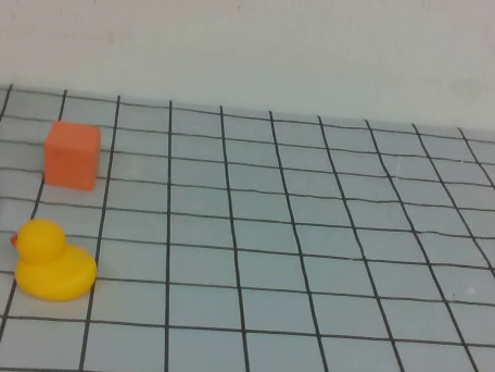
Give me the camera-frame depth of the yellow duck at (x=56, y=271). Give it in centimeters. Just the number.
36.9
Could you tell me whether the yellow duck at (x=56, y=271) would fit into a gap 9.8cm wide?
Yes.
